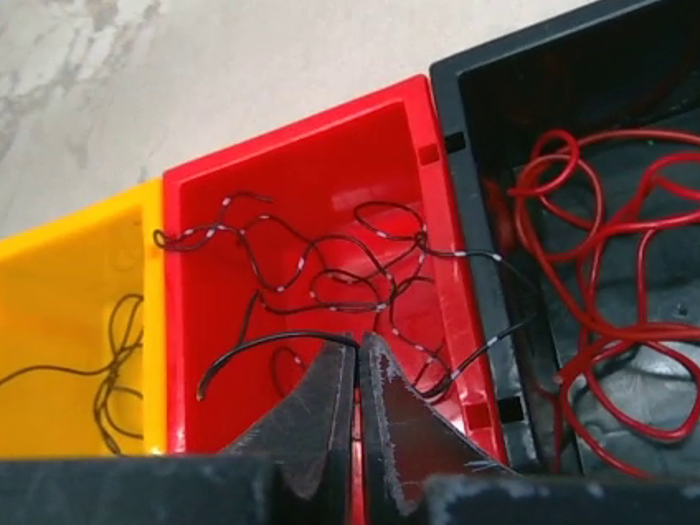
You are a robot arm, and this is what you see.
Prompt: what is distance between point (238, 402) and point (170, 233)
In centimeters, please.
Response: About 7.3 cm, straight-line.

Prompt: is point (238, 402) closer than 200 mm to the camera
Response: Nope.

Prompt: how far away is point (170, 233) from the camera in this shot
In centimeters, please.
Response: Its depth is about 26.4 cm.

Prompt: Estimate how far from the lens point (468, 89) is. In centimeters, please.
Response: It's roughly 22.8 cm from the lens.

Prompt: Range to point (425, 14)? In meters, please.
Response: Estimated at 0.338 m.

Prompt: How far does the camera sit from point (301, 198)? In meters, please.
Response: Depth: 0.285 m.

